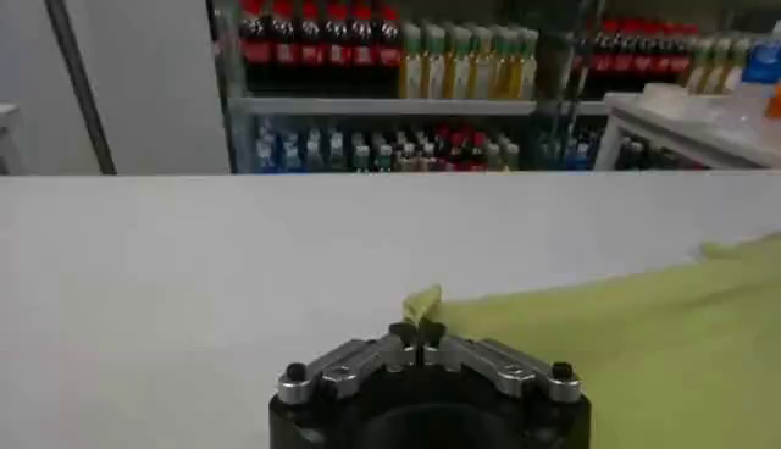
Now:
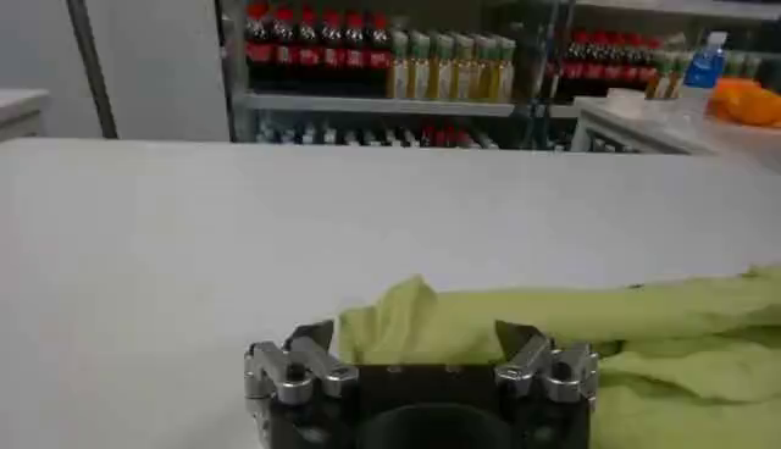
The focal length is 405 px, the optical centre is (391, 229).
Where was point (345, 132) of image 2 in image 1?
[353, 134]
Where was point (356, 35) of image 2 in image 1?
[364, 30]
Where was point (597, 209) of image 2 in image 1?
[695, 260]
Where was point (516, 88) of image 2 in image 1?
[540, 83]
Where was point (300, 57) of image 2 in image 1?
[303, 56]
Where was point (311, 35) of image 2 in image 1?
[314, 31]
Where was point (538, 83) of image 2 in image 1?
[565, 78]
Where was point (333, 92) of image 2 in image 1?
[340, 93]
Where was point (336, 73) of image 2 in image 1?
[342, 73]
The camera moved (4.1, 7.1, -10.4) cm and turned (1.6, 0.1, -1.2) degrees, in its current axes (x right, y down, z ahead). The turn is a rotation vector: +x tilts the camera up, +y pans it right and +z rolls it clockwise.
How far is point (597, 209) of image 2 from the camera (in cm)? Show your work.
Same point in image 1: (695, 260)
Lens distortion: small
Corrected for the turn = (695, 260) rotated by (-1.6, -0.1, 1.2) degrees = (694, 278)
Shift in x = 694 - 597 = 97 px
Pixels from centre = 694 - 391 = 303 px
Depth = (focal length · move right - pixels from centre · move ahead) / shift = (405 · 4.1 - 303 · (-10.4)) / 97 = (1660.5 - (-3151.2)) / 97 = 4811.7 / 97 = 49.6 cm
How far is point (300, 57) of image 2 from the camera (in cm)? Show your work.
Same point in image 1: (303, 56)
Lens distortion: small
Corrected for the turn = (303, 56) rotated by (-1.6, -0.1, 1.2) degrees = (307, 67)
Shift in y = 67 - 57 = 10 px
Pixels from centre = 67 - 229 = -162 px
Depth = (focal length · move down - pixels from centre · move ahead) / shift = (405 · 7.1 - (-162) · (-10.4)) / 10 = (2875.5 - 1684.8) / 10 = 1190.7 / 10 = 119.1 cm
